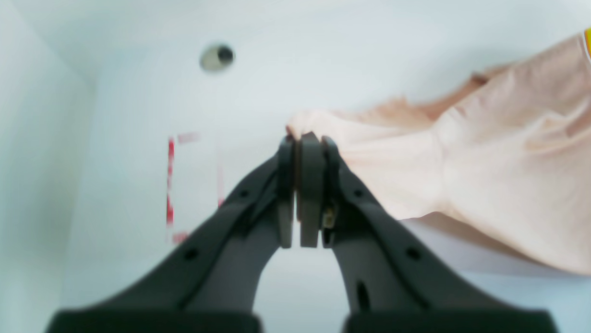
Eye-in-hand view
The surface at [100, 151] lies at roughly 443 mm from the camera.
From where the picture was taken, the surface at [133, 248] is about 363 mm away.
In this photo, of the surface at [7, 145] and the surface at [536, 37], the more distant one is the surface at [7, 145].
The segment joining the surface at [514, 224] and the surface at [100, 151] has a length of 594 mm.
